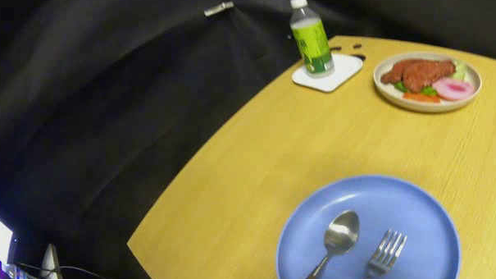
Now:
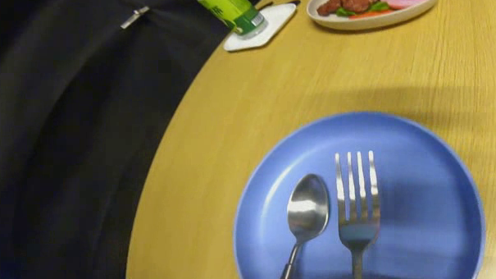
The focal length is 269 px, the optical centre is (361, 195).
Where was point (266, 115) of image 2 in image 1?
[320, 154]
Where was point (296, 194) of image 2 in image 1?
[337, 220]
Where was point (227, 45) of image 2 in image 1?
[294, 76]
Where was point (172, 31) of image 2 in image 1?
[242, 36]
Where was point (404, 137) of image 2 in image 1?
[422, 205]
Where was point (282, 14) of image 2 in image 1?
[350, 66]
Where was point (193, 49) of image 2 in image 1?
[252, 60]
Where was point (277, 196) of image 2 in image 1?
[322, 216]
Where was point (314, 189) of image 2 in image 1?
[350, 220]
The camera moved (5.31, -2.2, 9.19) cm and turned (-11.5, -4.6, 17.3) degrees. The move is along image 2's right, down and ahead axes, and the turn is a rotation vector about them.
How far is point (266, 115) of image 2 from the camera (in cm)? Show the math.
Match in image 1: (320, 154)
Lens distortion: too large to triangulate
Depth: about 29.8 cm
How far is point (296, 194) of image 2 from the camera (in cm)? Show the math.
Match in image 1: (337, 220)
Lens distortion: small
Corrected for the turn = (337, 220) rotated by (11.5, 4.6, -17.3) degrees = (359, 169)
Disparity in x = 359 - 296 = 63 px
Pixels from centre = 359 - 361 = -2 px
Depth = (focal length * move right - pixels from centre * move ahead) / disparity = (269 * 5.31 - (-2) * 9.19) / 63 = (1428.39 - (-18.38)) / 63 = 1446.77 / 63 = 23.0 cm
